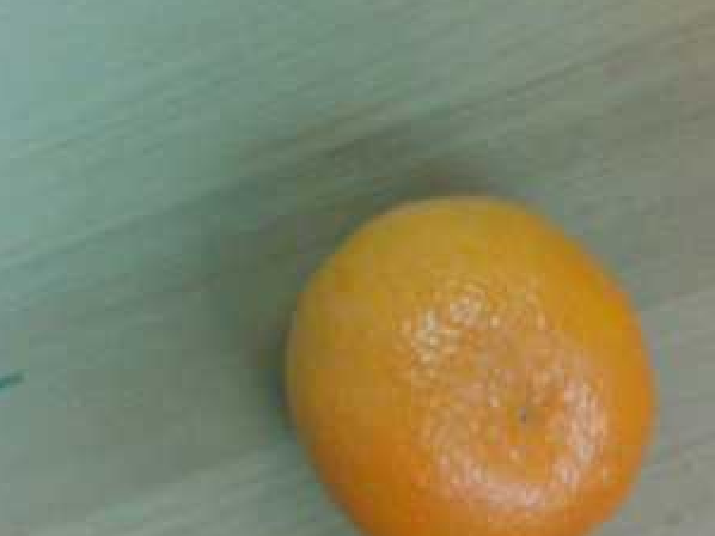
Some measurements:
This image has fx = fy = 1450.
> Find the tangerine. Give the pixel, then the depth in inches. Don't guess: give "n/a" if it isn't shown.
[472, 384], 7.7 in
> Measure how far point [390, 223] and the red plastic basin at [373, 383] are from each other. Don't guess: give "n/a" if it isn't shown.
n/a
